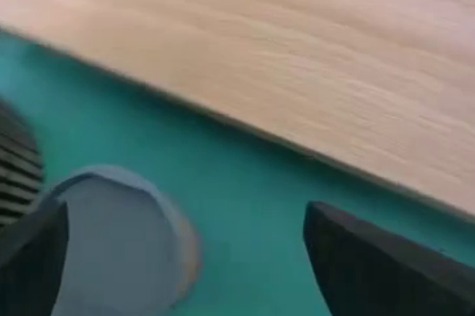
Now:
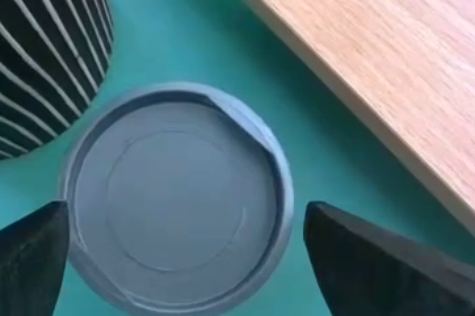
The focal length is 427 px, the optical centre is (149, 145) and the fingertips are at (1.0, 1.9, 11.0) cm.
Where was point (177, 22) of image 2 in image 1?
[81, 108]
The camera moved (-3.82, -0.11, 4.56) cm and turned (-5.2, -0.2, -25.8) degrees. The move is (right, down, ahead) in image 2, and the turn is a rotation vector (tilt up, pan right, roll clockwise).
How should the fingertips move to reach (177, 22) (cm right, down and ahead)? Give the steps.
Same point in image 1: (81, 108)
Lens distortion: small
With the camera's turn undone = (81, 108) rotated by (5.2, 0.2, 25.8) degrees = (113, 44)
Disparity in x = 113 - 177 = -64 px
Pixels from centre = 113 - 149 = -36 px
Depth = (focal length · move right - pixels from centre · move ahead) / disparity = (427 · (-3.82) - (-36) · 4.56) / (-64) = (-1631.14 - (-164.16)) / (-64) = -1466.98 / (-64) = 22.9 cm
Right of the camera = (x - centre x) · depth / focal length = (177 - 149) · 22.9 / 427 = 1.5 cm
Down from the camera = (y - centre y) · depth / focal length = (22 - 145) · 22.9 / 427 = -6.6 cm
Offset = (right, down, depth) - fingertips = (1.5, -6.6, 22.9) - (1.0, 1.9, 11.0) = (0.5, -8.5, 11.9) cm
Would closing now pinch that exact spot? no
